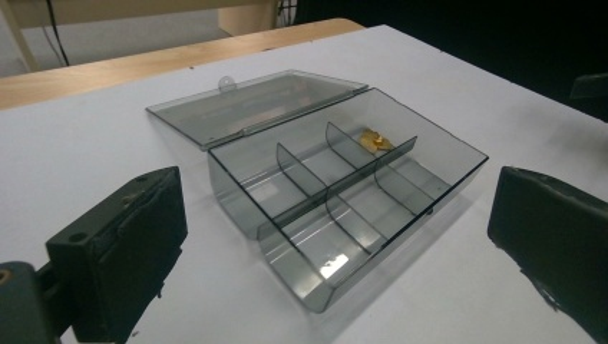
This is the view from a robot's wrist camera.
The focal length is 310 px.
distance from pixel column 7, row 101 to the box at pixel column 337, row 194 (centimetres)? That's roughly 34.1 cm.
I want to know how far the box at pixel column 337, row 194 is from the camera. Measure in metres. It's roughly 0.244 m from the lens.
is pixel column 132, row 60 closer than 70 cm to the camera Yes.
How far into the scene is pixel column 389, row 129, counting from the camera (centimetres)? Estimated at 31.2 cm.
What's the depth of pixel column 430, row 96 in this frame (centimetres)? Maybe 40.9 cm.
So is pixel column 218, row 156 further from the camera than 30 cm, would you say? No.
